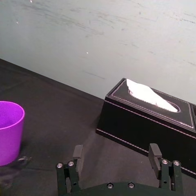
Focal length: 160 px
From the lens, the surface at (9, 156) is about 24 cm away.
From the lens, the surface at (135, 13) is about 59 cm away.
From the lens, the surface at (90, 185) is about 25 cm away.
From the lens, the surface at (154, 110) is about 30 cm away.
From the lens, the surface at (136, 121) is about 30 cm away.
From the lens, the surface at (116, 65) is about 69 cm away.
